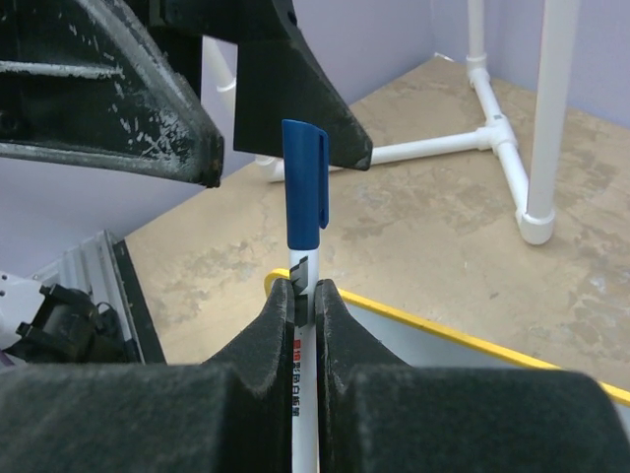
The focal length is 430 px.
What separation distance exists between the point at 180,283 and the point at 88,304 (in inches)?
6.16

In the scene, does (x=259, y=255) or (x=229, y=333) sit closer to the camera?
(x=229, y=333)

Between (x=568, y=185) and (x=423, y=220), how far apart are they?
7.54 inches

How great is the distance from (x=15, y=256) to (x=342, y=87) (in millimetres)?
651

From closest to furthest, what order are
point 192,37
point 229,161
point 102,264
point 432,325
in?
point 192,37 < point 432,325 < point 102,264 < point 229,161

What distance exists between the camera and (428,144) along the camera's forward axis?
650mm

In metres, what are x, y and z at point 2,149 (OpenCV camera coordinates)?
(-0.092, -0.026, 0.123)

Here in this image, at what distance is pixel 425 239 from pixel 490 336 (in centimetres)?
15.5

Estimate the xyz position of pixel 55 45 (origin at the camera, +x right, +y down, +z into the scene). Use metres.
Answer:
(-0.076, -0.055, 0.123)

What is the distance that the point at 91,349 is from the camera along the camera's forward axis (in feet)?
1.61

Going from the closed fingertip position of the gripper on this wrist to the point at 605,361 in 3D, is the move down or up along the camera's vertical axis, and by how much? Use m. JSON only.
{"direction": "down", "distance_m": 0.092}

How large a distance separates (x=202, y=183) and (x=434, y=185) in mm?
556

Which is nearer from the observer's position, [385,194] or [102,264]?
[385,194]

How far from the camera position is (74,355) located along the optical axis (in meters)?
0.45

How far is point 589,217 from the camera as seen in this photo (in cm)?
52.1

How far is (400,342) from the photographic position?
0.26m

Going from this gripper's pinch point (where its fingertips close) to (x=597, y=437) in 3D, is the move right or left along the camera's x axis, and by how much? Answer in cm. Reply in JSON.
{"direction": "right", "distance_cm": 2.4}

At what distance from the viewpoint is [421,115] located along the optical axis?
74.5 cm

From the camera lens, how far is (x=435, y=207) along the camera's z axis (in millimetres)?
596

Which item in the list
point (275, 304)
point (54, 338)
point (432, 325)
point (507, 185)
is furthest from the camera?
point (507, 185)

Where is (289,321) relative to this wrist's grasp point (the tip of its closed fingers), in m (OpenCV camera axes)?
(-0.003, -0.007, -0.041)

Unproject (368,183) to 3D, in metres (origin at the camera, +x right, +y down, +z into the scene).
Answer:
(0.083, -0.081, 0.666)

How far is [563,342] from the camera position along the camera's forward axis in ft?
1.42

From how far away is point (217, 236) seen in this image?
26.74 inches

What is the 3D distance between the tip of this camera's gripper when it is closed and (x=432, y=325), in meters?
0.12

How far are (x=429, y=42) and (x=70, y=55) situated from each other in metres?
0.88

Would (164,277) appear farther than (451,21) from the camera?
No
